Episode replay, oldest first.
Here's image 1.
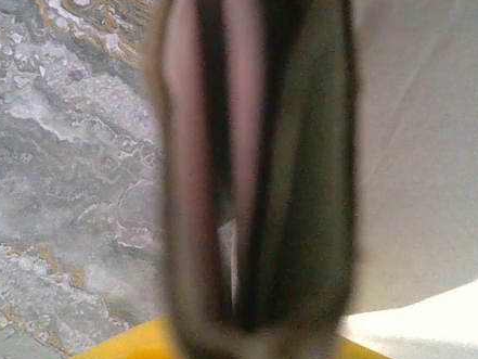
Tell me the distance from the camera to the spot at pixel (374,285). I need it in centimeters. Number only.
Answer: 13.7
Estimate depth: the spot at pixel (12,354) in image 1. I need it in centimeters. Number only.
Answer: 12.5
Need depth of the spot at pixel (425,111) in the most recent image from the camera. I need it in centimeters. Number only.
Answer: 14.4
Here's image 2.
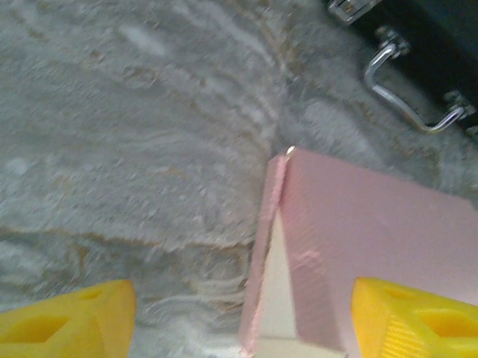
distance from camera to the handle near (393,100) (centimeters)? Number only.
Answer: 29.0
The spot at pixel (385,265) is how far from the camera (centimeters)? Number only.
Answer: 19.1
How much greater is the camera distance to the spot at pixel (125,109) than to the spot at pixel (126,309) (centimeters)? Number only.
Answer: 12.2
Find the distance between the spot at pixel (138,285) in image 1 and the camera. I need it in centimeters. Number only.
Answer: 13.0
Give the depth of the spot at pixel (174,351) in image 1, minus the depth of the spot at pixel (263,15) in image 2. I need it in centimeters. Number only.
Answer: -18.4
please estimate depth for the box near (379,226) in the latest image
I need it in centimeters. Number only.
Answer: 21.0
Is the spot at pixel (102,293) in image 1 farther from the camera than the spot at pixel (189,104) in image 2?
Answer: No
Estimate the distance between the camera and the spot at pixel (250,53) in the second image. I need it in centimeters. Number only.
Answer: 24.9
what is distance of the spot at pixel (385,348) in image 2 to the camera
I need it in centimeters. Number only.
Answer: 7.3
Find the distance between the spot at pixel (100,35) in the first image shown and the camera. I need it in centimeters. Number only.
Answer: 13.7
